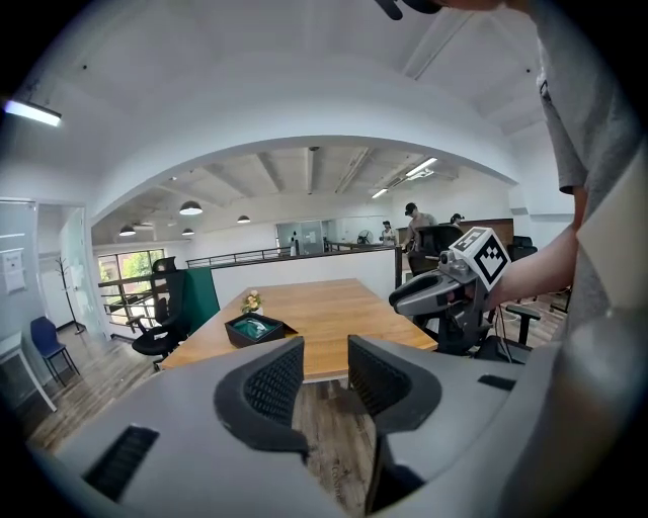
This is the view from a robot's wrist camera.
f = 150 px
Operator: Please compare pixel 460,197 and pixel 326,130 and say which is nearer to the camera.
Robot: pixel 326,130
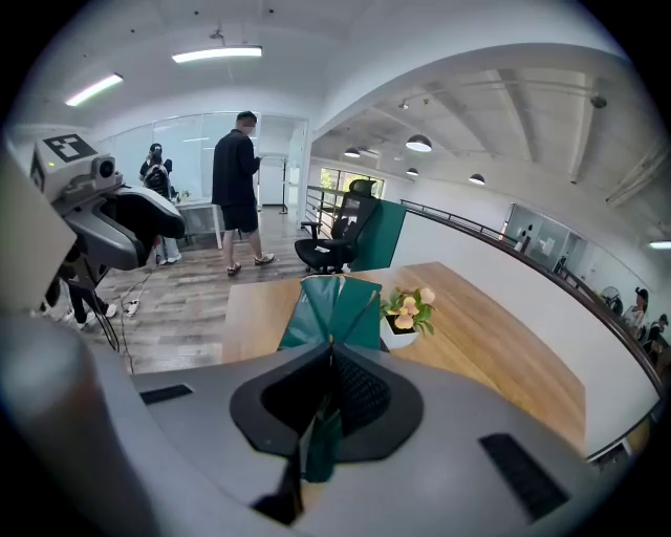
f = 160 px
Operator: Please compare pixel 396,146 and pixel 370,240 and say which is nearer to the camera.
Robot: pixel 370,240
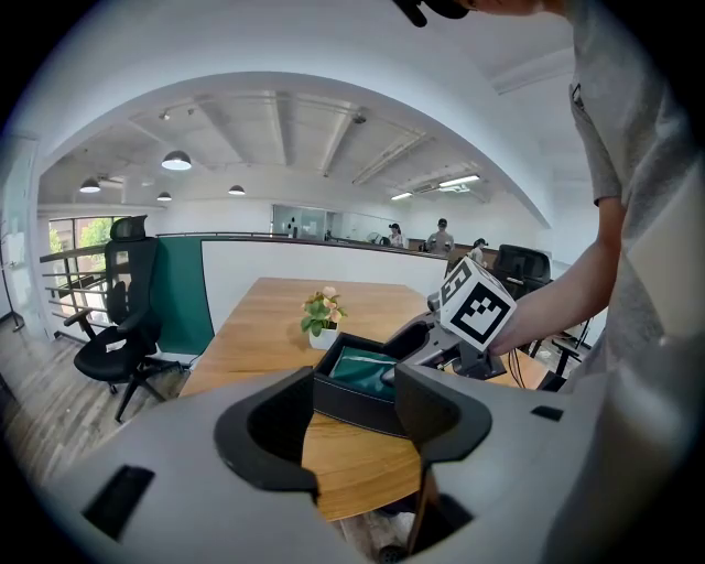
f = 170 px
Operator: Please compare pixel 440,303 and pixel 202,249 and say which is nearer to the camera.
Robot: pixel 440,303
